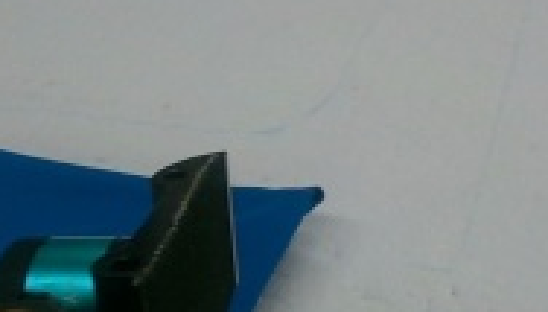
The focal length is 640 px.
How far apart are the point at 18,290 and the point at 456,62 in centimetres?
22.8

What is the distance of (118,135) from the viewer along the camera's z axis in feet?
0.955

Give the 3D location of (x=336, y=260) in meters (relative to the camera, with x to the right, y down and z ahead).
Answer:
(0.021, 0.035, 0.208)

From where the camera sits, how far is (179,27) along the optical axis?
35.0 cm

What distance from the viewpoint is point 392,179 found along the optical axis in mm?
230

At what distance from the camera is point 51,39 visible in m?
0.374

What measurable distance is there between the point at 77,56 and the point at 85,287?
0.293 metres

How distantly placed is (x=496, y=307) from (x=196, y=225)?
12.3 centimetres

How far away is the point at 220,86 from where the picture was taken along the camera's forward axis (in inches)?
11.85

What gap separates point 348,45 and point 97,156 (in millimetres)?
123

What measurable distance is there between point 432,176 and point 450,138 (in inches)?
0.83

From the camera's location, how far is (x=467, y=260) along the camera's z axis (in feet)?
0.638

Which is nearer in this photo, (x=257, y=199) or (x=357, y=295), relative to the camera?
(x=357, y=295)

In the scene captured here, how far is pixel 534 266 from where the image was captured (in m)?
0.186

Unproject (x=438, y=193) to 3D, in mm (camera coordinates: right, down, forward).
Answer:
(58, 13, 218)

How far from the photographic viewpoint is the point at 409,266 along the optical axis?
7.84 inches

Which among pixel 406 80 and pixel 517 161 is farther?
pixel 406 80

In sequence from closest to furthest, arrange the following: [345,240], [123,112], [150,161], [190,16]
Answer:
[345,240]
[150,161]
[123,112]
[190,16]

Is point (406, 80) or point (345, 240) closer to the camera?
point (345, 240)

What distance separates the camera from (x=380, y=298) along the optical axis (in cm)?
19.3

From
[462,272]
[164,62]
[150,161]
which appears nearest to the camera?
[462,272]

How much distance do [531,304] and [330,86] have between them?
137 mm

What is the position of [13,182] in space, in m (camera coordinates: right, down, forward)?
(-0.106, 0.011, 0.275)
